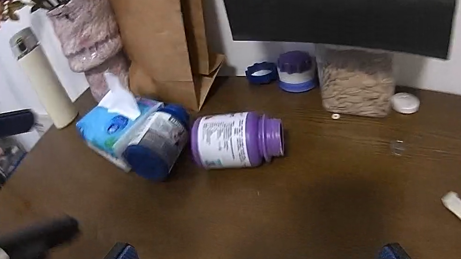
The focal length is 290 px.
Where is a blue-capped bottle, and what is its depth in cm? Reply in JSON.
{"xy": [155, 144], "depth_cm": 32.3}
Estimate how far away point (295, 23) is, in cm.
28.0
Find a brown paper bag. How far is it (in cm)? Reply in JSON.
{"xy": [164, 26], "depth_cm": 37.9}
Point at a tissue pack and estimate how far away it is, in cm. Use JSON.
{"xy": [113, 123], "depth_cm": 37.0}
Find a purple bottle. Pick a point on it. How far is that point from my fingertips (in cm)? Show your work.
Where the fingertips would meet: at (260, 239), depth ≈ 12.9 cm
Purple bottle: at (234, 140), depth ≈ 30.4 cm
Forward = object depth − fingertip depth = 30.4 − 12.9 = 17.5 cm
Right of the fingertips ≈ -2.6 cm
Down from the fingertips ≈ -5.8 cm
Straight-line distance = √(forward² + right² + down²) = √(17.5² + (-2.6)² + (-5.8)²) = 18.6 cm
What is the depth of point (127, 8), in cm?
40.0
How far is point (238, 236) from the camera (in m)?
0.285
